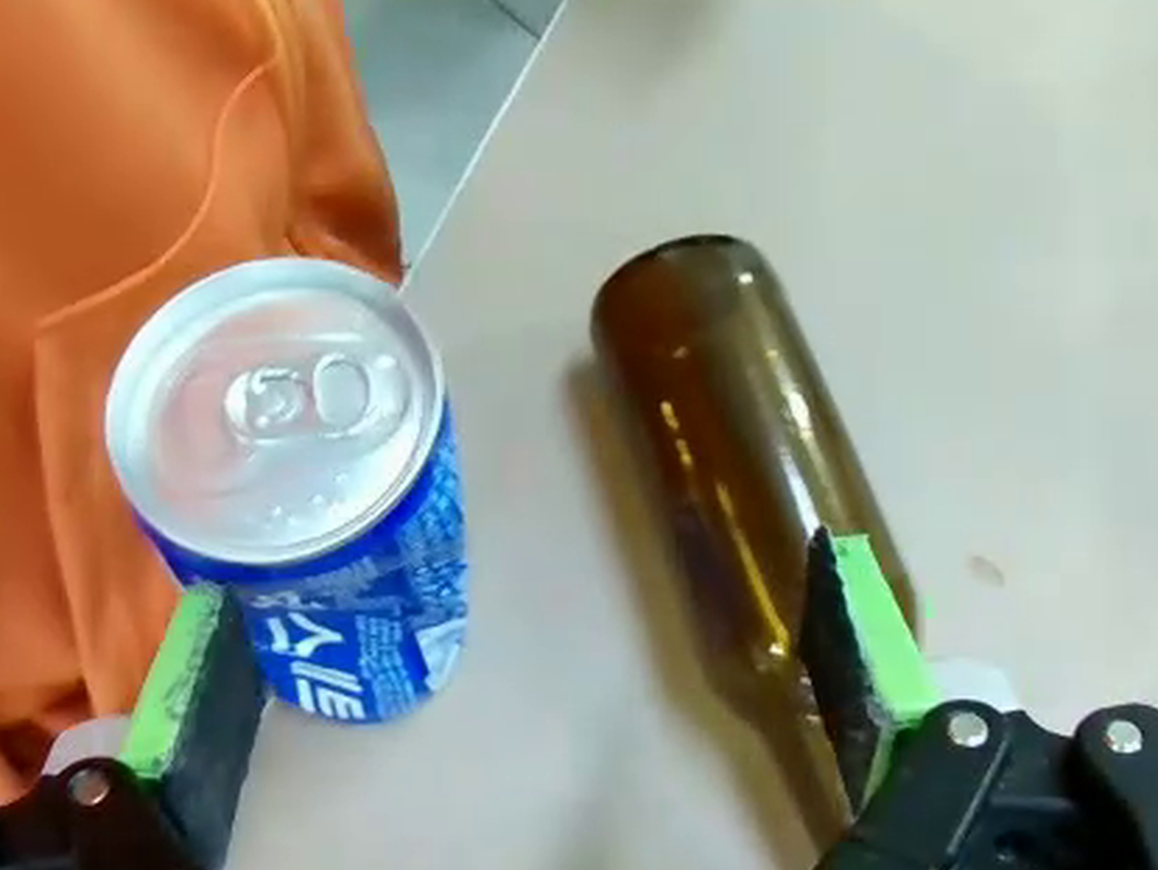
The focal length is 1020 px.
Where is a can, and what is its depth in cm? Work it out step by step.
Position in the image: (283, 451)
Endpoints: (180, 579), (445, 402)
Apparent size = sqrt((445 - 180)^2 + (579 - 402)^2) = 319 px
True size: about 4.8 cm
Depth = focal length * true size / apparent size = 1020 * 4.8 / 319 = 15.3 cm
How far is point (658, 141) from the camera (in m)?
0.349
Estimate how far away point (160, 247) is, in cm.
23.9
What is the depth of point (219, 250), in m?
0.258
